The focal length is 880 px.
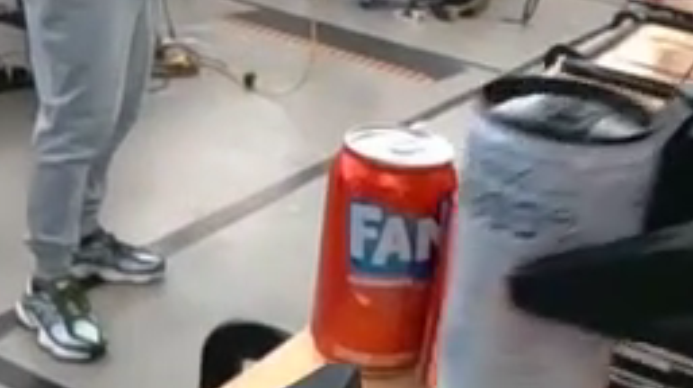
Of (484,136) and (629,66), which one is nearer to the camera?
(484,136)

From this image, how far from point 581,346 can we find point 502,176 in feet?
0.191

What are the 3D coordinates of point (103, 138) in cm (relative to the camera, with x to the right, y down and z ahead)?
(-52.1, -11.8, 206.5)

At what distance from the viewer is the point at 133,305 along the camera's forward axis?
2367 mm

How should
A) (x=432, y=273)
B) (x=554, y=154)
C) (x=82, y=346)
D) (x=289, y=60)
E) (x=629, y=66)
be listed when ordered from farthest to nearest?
(x=289, y=60) → (x=82, y=346) → (x=629, y=66) → (x=432, y=273) → (x=554, y=154)

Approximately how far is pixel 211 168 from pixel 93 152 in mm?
1175

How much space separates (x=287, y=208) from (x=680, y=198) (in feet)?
8.975

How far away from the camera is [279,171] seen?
3286mm

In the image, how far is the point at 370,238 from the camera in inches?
16.79

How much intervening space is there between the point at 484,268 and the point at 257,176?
300.4 centimetres

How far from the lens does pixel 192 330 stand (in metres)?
2.292

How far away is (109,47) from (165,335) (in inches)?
28.49

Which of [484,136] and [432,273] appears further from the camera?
[432,273]

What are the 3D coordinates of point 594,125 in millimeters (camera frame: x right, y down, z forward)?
(71, -20, 245)

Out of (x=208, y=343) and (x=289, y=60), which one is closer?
(x=208, y=343)

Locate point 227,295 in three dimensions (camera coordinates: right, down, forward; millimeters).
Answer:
(-312, 278, 2464)

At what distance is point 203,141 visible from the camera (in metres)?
3.482

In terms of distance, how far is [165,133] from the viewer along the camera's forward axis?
11.545 ft

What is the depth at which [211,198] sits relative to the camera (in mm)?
3027

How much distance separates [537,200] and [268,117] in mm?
3607

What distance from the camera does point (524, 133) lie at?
23.9 cm

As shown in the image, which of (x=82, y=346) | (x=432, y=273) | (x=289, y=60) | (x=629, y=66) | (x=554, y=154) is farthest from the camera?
(x=289, y=60)

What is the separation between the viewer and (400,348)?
44.5cm
